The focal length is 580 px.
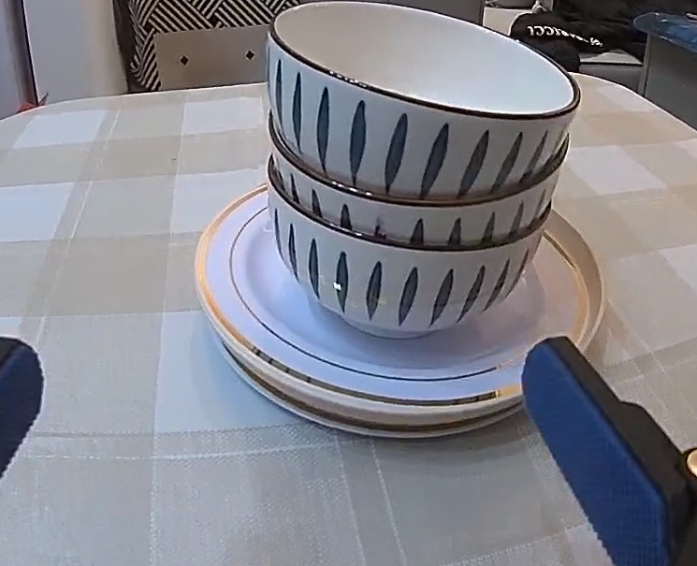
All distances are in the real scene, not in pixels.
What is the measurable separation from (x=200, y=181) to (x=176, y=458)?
0.23 m

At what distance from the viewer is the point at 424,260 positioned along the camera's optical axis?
18.2 centimetres

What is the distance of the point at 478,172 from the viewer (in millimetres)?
163

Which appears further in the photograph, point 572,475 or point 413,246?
point 413,246

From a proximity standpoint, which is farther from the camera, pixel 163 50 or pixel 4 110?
pixel 163 50

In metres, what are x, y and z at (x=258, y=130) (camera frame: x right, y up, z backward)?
(-0.074, 0.125, -0.454)

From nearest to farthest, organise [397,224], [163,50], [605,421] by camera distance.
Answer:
[605,421]
[397,224]
[163,50]

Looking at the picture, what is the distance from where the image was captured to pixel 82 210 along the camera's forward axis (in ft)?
1.13

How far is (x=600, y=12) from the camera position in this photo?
108.4 cm

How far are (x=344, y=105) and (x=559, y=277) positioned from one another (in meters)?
0.17

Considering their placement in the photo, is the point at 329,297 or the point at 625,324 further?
the point at 625,324

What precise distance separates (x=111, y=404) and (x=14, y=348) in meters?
0.14

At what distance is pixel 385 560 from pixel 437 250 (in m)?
0.11

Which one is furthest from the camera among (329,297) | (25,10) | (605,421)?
(25,10)

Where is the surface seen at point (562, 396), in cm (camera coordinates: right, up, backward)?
(4.1, -2.3, -10.3)

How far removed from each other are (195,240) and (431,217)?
19.1cm

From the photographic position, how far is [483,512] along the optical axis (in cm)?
19.8

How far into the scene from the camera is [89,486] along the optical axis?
0.632 ft

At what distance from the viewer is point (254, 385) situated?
234mm

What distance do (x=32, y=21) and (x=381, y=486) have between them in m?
1.08

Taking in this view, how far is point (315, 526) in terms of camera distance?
0.19m

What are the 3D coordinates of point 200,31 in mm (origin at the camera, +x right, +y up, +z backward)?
(-414, 706, -1463)

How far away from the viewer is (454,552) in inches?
7.29
